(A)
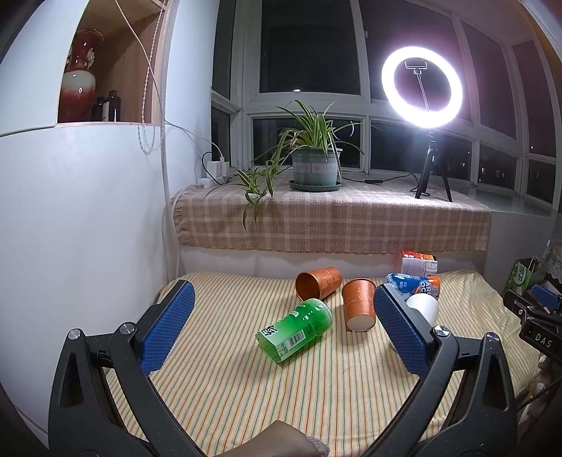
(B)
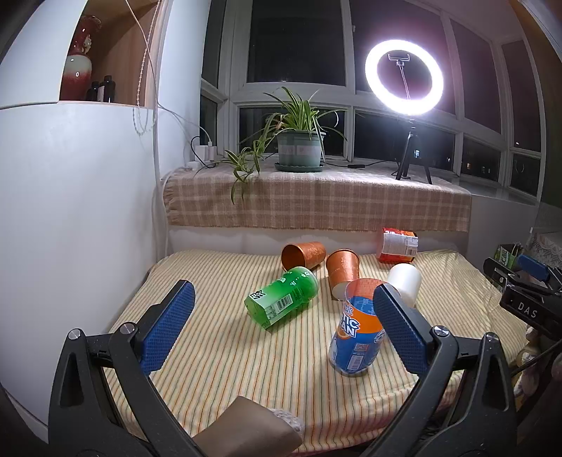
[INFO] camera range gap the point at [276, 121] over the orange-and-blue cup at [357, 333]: 34.1 cm
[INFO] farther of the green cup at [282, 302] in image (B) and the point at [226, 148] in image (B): The point at [226, 148] in image (B)
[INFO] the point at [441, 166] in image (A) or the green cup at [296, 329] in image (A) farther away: The point at [441, 166] in image (A)
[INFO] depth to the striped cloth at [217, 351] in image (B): 26.0 cm
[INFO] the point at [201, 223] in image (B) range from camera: 53.9 cm
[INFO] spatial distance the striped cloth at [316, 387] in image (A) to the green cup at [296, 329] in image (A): 9.3 cm
